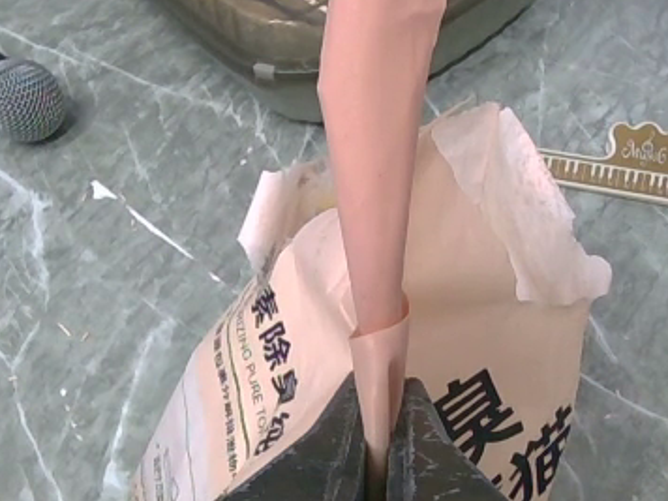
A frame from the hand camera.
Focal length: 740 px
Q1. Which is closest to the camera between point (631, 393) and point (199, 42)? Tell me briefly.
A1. The nearer one is point (631, 393).

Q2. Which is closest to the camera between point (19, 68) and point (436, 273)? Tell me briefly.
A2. The nearer one is point (436, 273).

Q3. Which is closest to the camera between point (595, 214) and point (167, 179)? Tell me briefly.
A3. The nearer one is point (595, 214).

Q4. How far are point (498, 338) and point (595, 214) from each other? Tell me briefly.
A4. Just about 26.7 cm.

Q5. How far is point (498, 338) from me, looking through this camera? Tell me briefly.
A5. Close to 17.9 cm.

